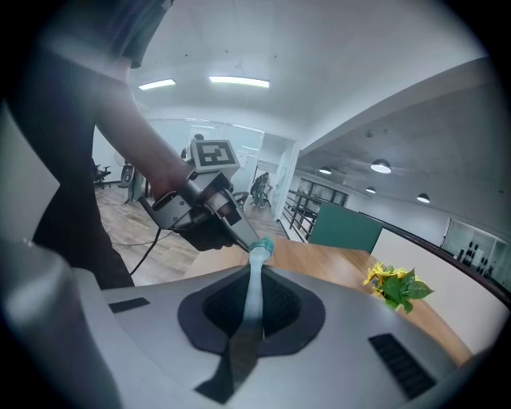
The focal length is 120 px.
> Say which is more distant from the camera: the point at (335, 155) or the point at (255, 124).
point at (335, 155)
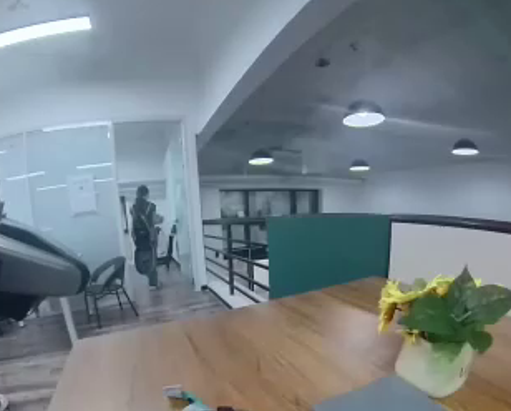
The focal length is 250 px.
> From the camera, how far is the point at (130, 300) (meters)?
2.42
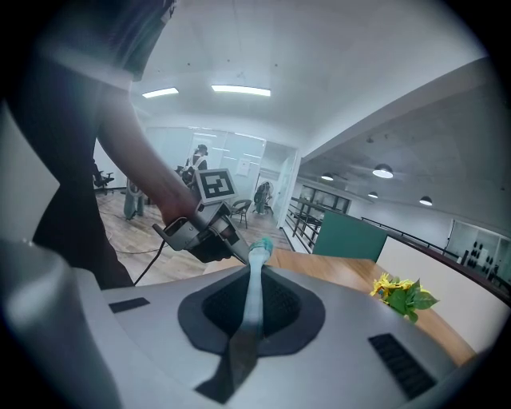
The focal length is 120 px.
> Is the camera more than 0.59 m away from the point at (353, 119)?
yes
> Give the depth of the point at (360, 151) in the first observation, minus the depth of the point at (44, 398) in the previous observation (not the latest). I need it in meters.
2.03
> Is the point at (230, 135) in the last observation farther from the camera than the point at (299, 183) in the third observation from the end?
no
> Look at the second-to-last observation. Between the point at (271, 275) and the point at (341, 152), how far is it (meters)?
5.41
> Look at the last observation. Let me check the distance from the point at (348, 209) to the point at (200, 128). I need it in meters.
6.78
